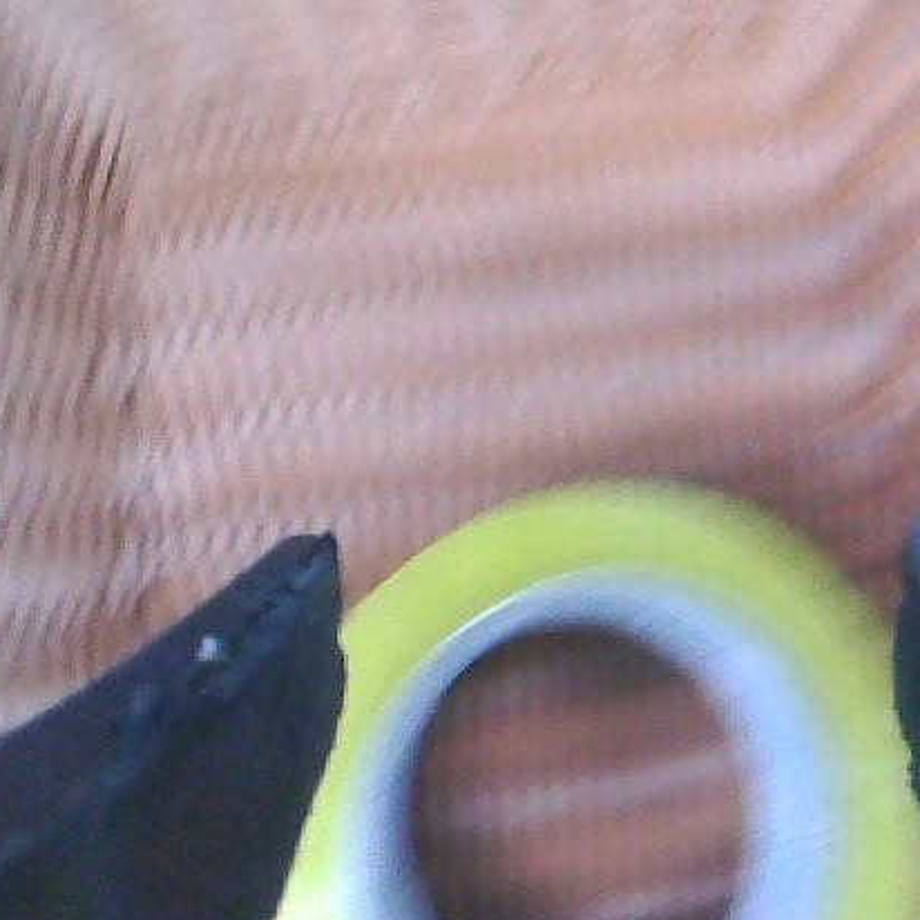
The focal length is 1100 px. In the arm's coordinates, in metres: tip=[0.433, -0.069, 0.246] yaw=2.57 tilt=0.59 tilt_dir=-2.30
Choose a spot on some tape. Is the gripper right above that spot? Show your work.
Tape: pixel (693, 572)
Where the gripper would land: (539, 629)
Error right in the picture ≈ 0.022 m
Error up in the picture ≈ 0.010 m
Picture right, in the arm's axes = (cos(yaw), sin(yaw)) = (cos(2.57), sin(2.57)) = (-0.841, 0.541)
Picture up, in the arm's axes = (-sin(yaw), cos(yaw)) = (-0.541, -0.841)
Move = error right * picture right + error up * picture up = 0.022 * (-0.841, 0.541) + 0.010 * (-0.541, -0.841) = (-0.024, 0.003) m
Target = tip + move = (0.433, -0.069) + (-0.024, 0.003) = (0.409, -0.066) m
Length of the move = sqrt((-0.024)^2 + 0.003^2) = 0.024 m
Lined up (within 0.02 m)? 0.024 >= 0.02, so no
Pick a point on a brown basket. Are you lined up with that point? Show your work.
Brown basket: pixel (371, 202)
Where the gripper would land: (539, 629)
Error right in the picture ≈ -0.041 m
Error up in the picture ≈ 0.089 m
Picture right, in the arm's axes = (cos(yaw), sin(yaw)) = (cos(2.57), sin(2.57)) = (-0.841, 0.541)
Picture up, in the arm's axes = (-sin(yaw), cos(yaw)) = (-0.541, -0.841)
Move = error right * picture right + error up * picture up = -0.041 * (-0.841, 0.541) + 0.089 * (-0.541, -0.841) = (-0.014, -0.097) m
Target = tip + move = (0.433, -0.069) + (-0.014, -0.097) = (0.419, -0.166) m
Length of the move = sqrt((-0.014)^2 + (-0.097)^2) = 0.098 m
Lined up (within 0.02 m)? 0.098 >= 0.02, so no
